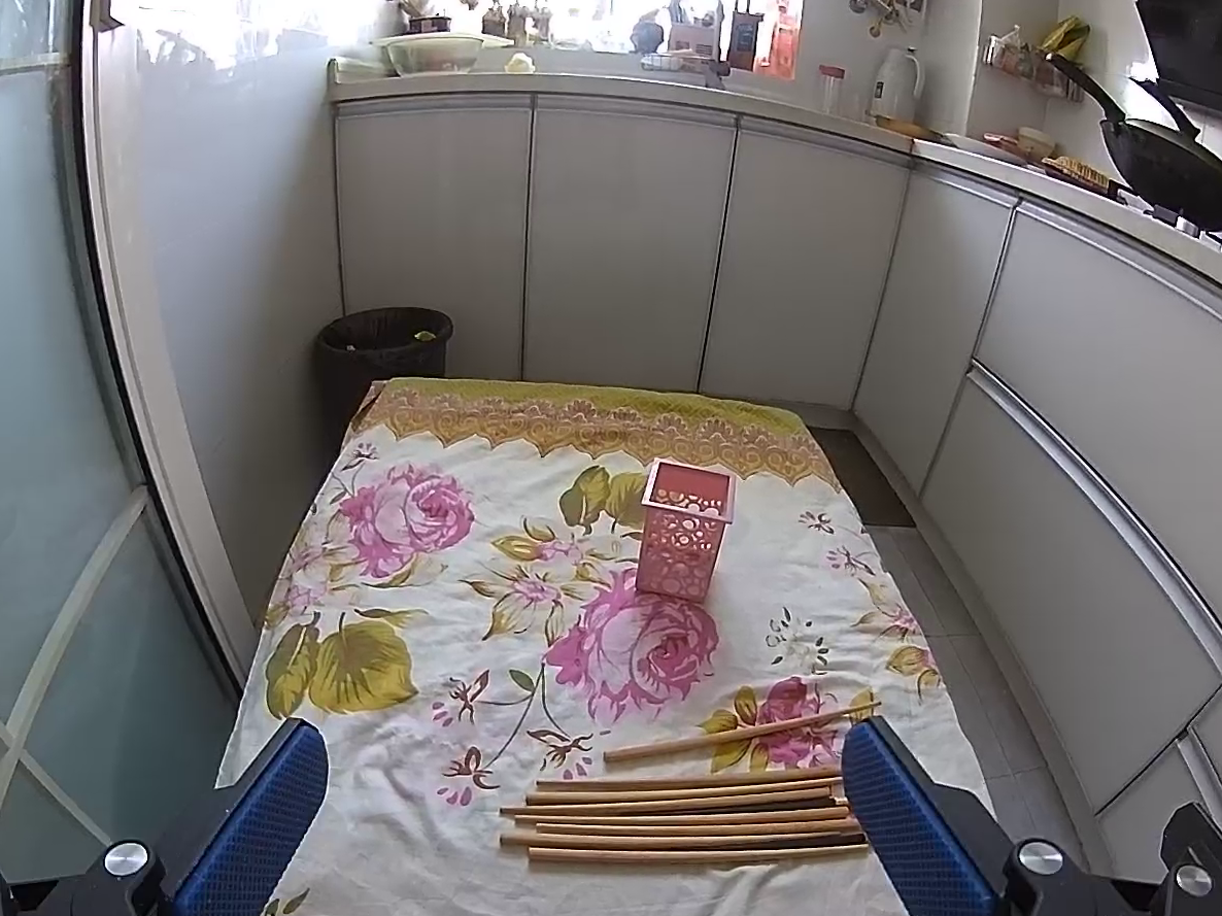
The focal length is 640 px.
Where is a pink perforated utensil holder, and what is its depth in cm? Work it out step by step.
Pixel: (677, 557)
Opposite edges: (668, 595), (696, 467)
Span in the image = sqrt((696 - 668)^2 + (595 - 467)^2) = 131 px
Real span: about 12.1 cm
Distance from the camera = focal length * real span / span in the image = 640 * 12.1 / 131 = 59.1 cm
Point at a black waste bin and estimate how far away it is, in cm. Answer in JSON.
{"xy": [384, 358], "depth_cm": 102.1}
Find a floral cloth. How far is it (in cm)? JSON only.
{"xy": [465, 637], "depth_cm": 53.2}
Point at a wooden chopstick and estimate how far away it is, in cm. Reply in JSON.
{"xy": [785, 724], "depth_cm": 47.5}
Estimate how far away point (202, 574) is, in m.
0.534
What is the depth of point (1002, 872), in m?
0.066
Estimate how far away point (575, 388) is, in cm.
87.4
